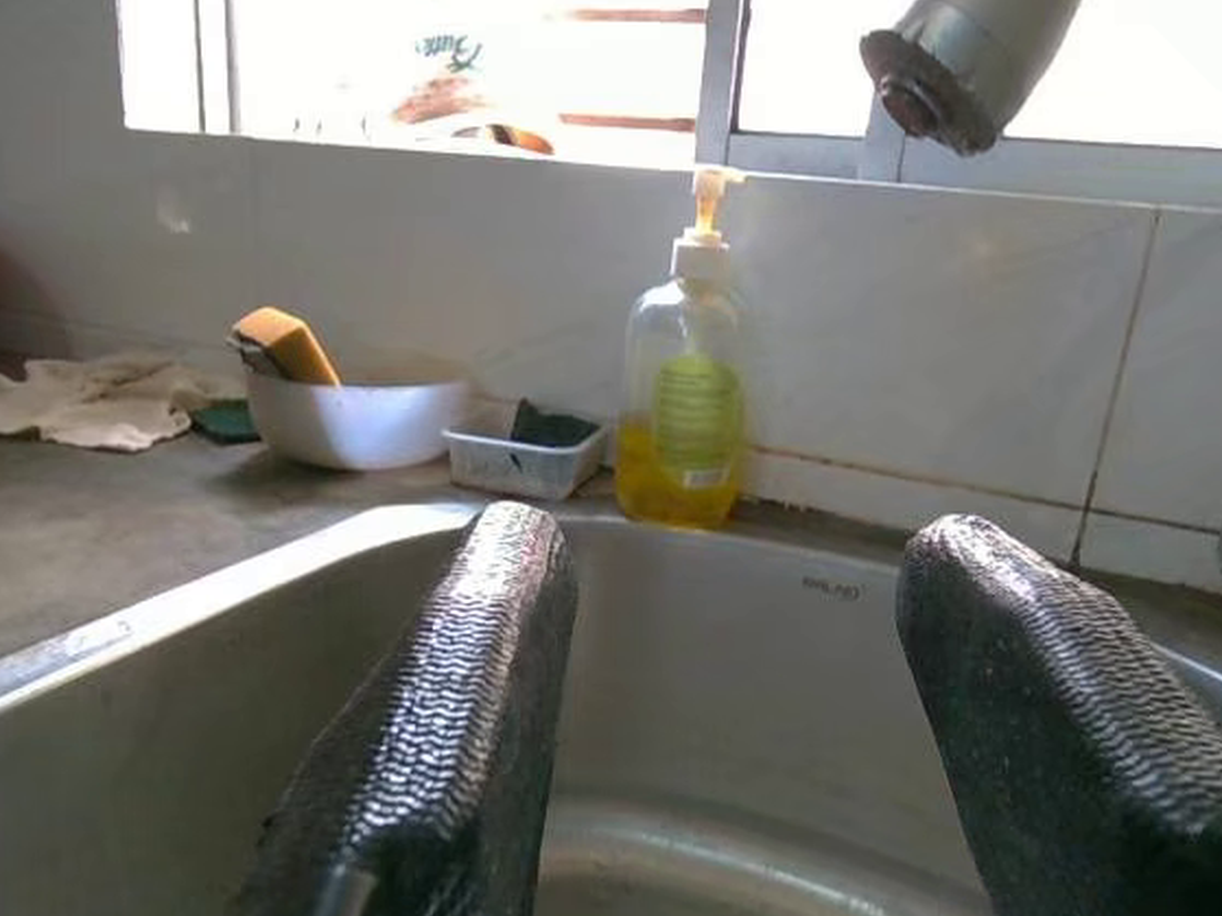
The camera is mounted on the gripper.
Splitting the image down the middle, would the right piece hold less or more of the bowl @ (337, 427) than the left piece? Answer: less
Suppose a robot drags the sponge @ (274, 339) a little to the right. Relative to the image, is that toward the centre or away from the centre? Answer: toward the centre
